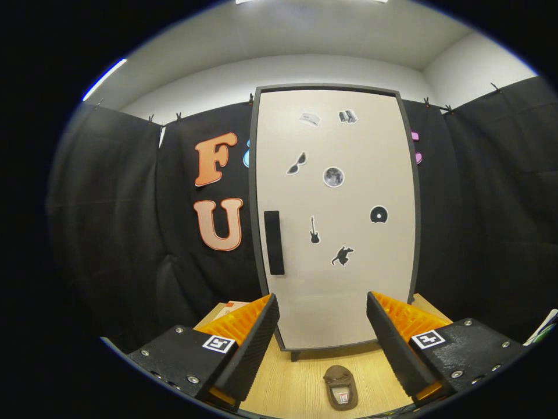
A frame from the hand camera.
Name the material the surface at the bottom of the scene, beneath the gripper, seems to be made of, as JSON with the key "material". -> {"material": "wood"}
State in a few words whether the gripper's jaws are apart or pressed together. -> Apart, with nothing between them
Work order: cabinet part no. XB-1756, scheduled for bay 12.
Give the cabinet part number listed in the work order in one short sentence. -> The cabinet part number is XB-1756.
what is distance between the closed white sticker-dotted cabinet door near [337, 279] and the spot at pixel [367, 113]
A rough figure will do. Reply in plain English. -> As the crow flies, the closed white sticker-dotted cabinet door near [337, 279] to the spot at pixel [367, 113] is 43 centimeters.
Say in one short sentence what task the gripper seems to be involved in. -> The gripper seems to be approaching a cabinet, perhaps to open its door.
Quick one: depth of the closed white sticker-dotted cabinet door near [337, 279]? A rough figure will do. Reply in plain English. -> Seen from the camera, the closed white sticker-dotted cabinet door near [337, 279] lies at a depth of 36 centimeters.
